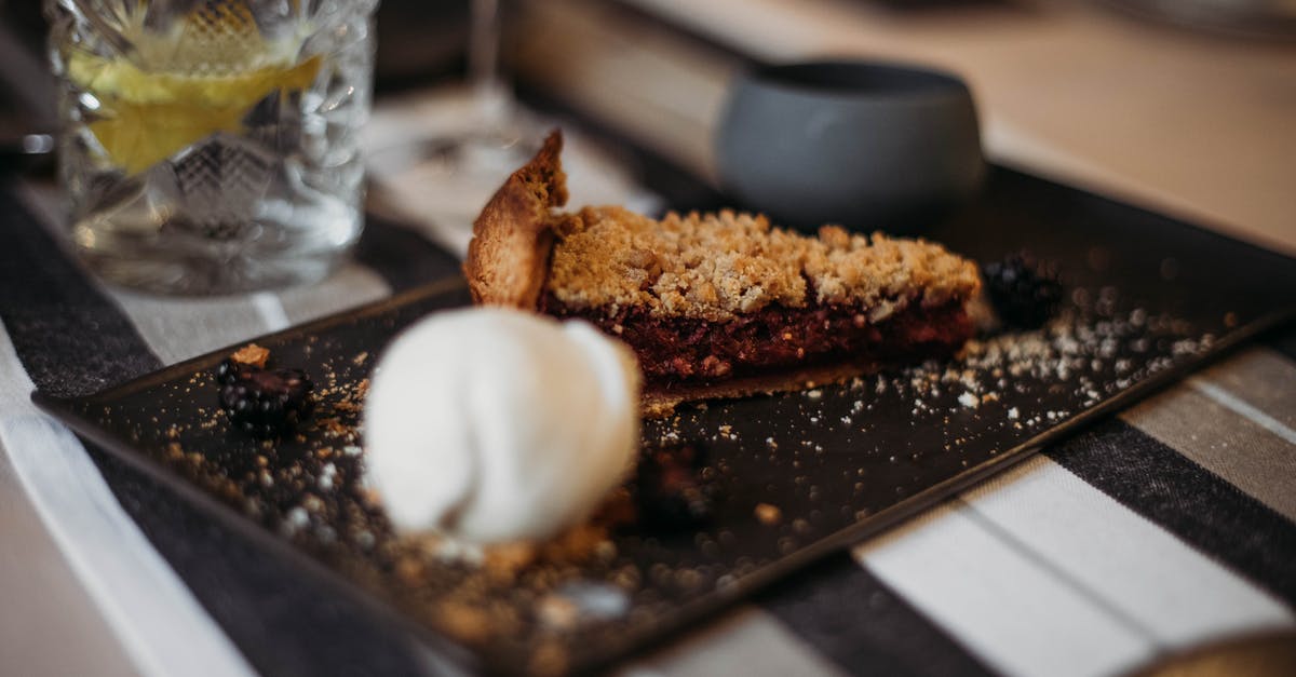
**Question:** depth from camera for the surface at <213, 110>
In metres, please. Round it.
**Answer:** 0.41

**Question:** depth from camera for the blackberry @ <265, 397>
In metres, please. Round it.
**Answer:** 0.35

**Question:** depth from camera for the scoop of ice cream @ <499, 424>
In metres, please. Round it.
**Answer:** 0.31

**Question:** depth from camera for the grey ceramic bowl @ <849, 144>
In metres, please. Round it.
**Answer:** 0.45

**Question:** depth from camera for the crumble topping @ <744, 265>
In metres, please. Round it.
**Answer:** 0.39

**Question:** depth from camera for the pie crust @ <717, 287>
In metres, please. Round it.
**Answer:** 0.39

